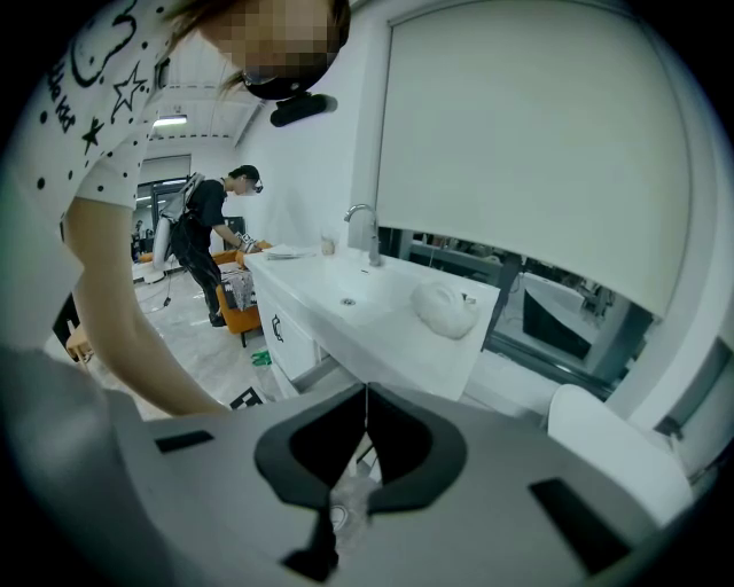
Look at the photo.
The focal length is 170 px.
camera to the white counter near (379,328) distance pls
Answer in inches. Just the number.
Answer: 14.3
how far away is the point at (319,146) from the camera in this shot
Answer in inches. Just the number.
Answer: 36.3
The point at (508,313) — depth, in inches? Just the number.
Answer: 44.2
